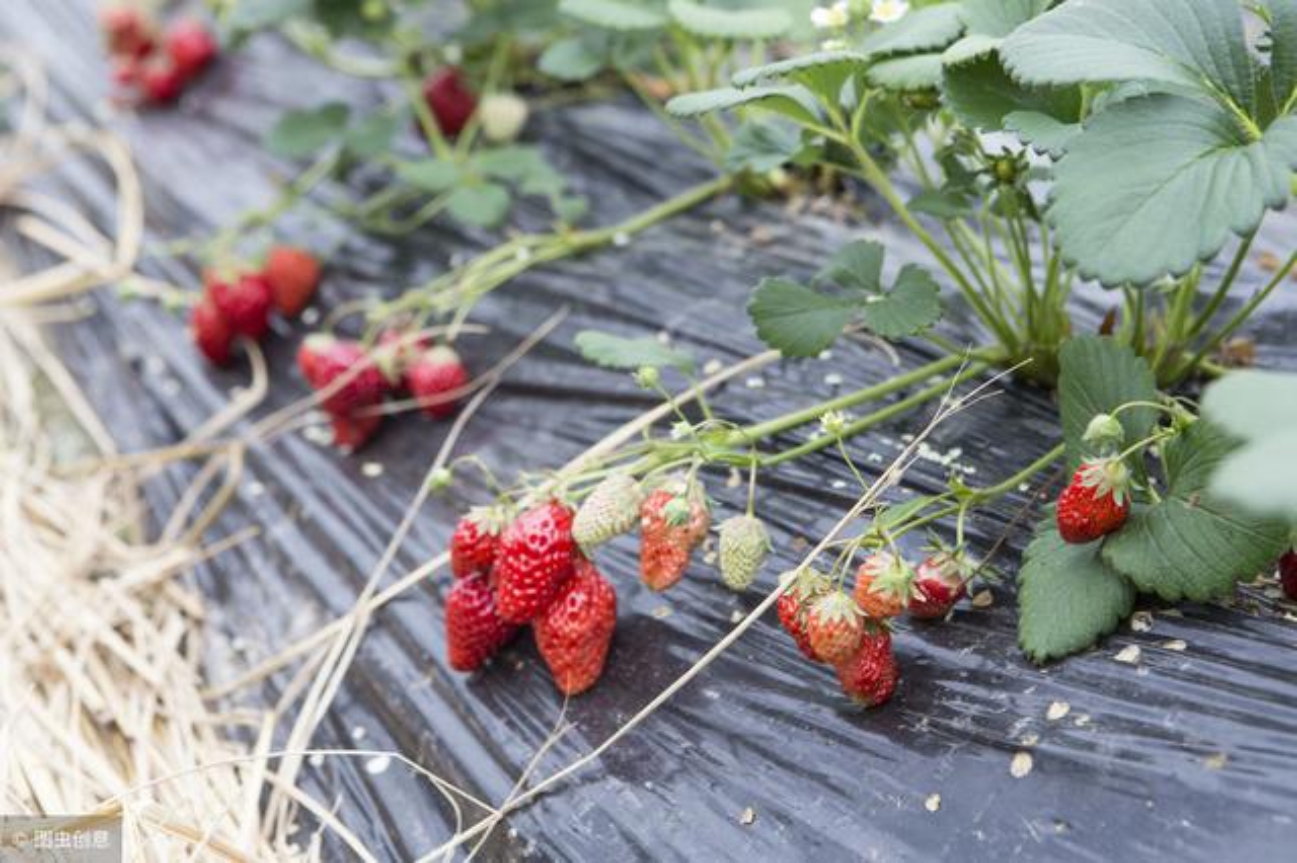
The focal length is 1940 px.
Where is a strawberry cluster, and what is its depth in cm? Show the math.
Pixel: (868, 614)
Endpoints: (801, 649), (969, 566)
Apparent size = sqrt((969 - 801)**2 + (649 - 566)**2) = 187 px
Real size ~ 5.9 cm
Distance from the camera = focal length * real size / apparent size = 1940 * 5.9 / 187 = 61.2 cm
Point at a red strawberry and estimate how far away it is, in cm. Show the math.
Pixel: (578, 629)
Endpoints: (566, 693), (590, 564)
Apparent size = sqrt((590 - 566)**2 + (693 - 564)**2) = 131 px
Real size ~ 4.5 cm
Distance from the camera = focal length * real size / apparent size = 1940 * 4.5 / 131 = 66.6 cm
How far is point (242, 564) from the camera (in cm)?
85.4
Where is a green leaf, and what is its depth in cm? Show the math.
Pixel: (1192, 529)
Endpoints: (1172, 600), (1223, 432)
Apparent size = sqrt((1223 - 1172)**2 + (600 - 432)**2) = 176 px
Real size ~ 5.3 cm
Distance from the camera = focal length * real size / apparent size = 1940 * 5.3 / 176 = 58.4 cm
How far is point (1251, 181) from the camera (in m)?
0.544
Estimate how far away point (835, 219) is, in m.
0.883
